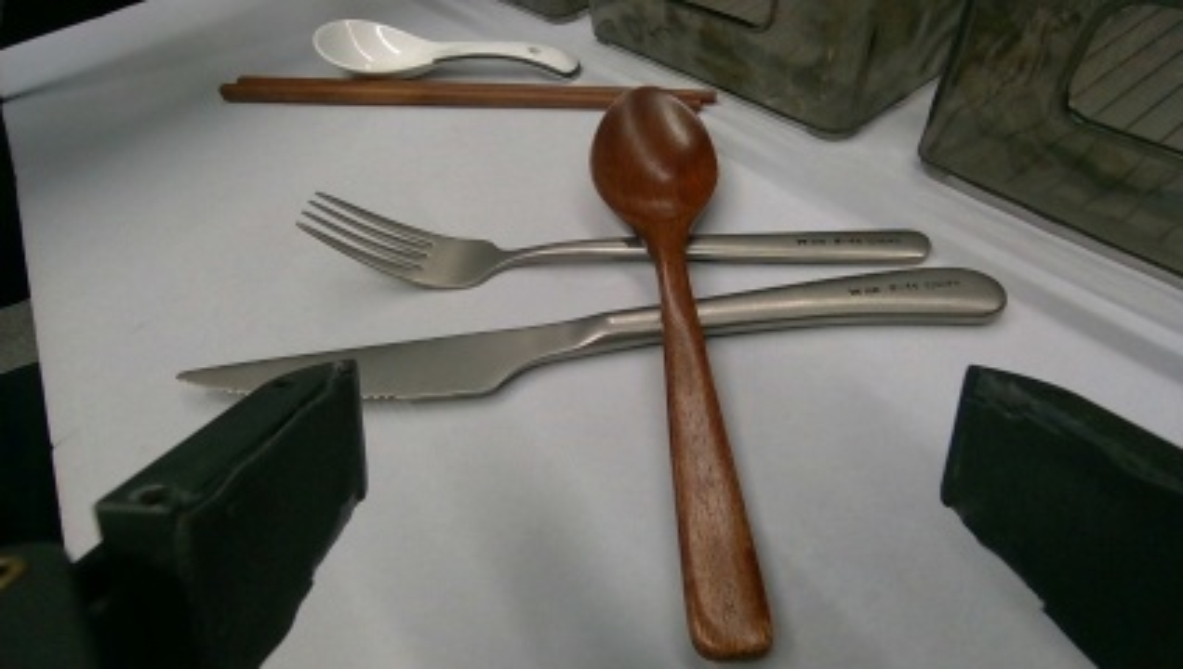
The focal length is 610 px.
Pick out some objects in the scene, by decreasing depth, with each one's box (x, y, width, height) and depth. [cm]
brown wooden chopstick: [220, 75, 497, 34]; 30.7 cm
white ceramic spoon: [312, 20, 268, 58]; 29.9 cm
silver metal fork: [296, 192, 633, 98]; 20.0 cm
gray transparent plastic container: [589, 0, 374, 139]; 20.0 cm
brown wooden spoon: [592, 86, 181, 575]; 19.1 cm
silver metal knife: [179, 268, 828, 133]; 16.7 cm
gray transparent plastic container: [921, 0, 262, 284]; 15.6 cm

